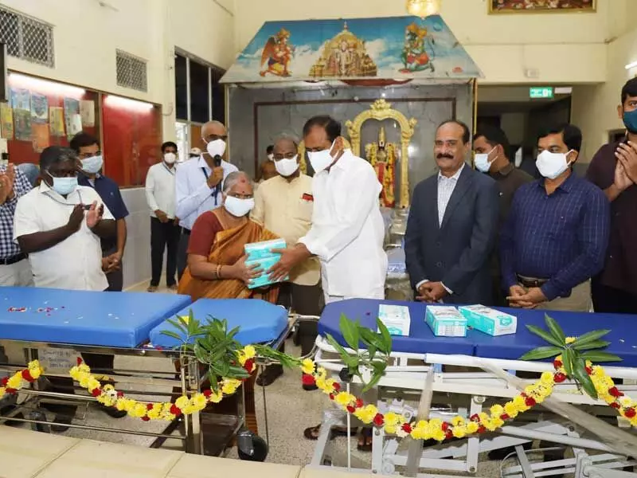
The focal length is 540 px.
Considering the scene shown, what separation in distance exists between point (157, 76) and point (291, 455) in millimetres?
6178

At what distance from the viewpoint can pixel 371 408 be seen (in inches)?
79.2

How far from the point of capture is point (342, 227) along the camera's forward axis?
2.86 metres

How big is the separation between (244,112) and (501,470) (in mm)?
9599

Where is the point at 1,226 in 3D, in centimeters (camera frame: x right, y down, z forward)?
(-191, -7, 323)

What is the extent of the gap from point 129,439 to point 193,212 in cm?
266

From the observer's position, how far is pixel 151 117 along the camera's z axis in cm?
750

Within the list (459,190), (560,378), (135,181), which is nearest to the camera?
(560,378)

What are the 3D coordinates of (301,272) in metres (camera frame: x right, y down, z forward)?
(-0.12, 0.23, 3.68)

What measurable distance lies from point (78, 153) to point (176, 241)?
270 centimetres

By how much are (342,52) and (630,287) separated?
8.17 meters

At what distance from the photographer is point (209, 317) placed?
2.26 meters

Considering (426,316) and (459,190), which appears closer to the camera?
(426,316)

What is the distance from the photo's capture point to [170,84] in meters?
7.81

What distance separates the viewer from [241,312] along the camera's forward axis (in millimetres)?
2375

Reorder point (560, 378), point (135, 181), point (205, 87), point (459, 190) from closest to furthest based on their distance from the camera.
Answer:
point (560, 378) < point (459, 190) < point (135, 181) < point (205, 87)

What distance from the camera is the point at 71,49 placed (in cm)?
565

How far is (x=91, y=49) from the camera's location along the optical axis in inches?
237

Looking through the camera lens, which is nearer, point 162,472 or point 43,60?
point 162,472

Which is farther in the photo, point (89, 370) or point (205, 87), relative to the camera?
point (205, 87)

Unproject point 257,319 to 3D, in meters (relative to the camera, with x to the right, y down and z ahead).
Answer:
(-0.26, 0.34, 2.27)

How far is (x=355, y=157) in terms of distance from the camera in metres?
3.07

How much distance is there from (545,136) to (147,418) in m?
2.38
